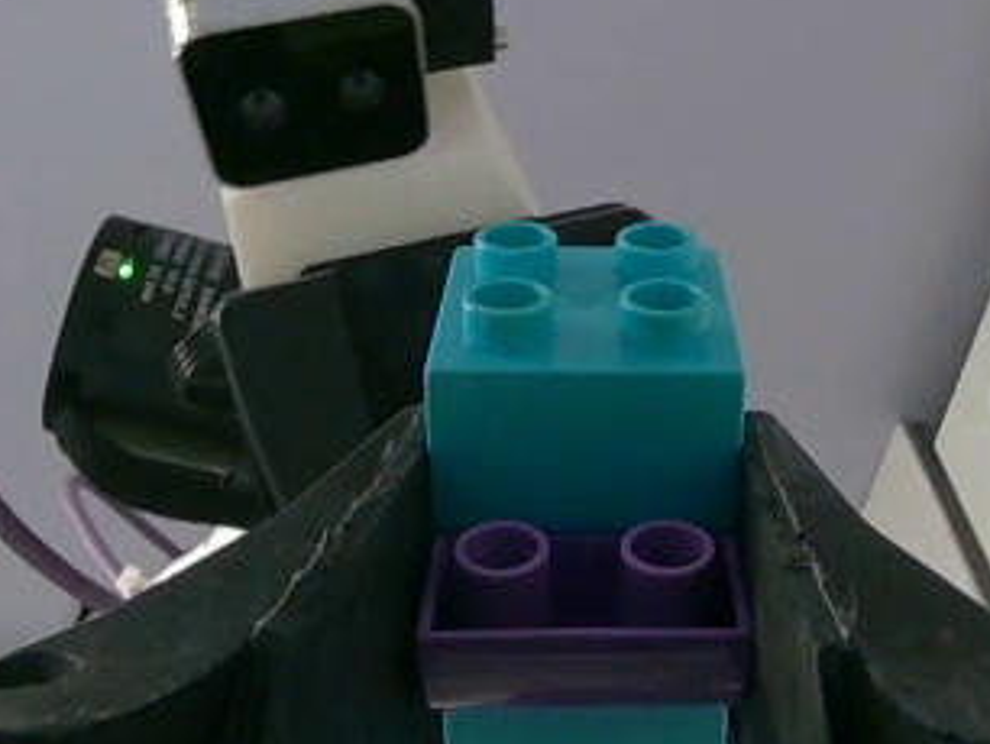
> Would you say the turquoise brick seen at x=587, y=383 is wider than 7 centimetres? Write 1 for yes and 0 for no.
0
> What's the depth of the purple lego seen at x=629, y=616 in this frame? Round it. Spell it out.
Twelve centimetres.
